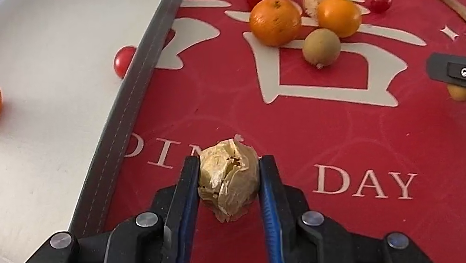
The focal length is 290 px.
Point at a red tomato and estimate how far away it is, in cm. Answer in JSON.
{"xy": [124, 55], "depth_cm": 17.2}
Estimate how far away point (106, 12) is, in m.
0.238
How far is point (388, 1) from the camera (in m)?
0.236
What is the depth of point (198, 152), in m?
0.153
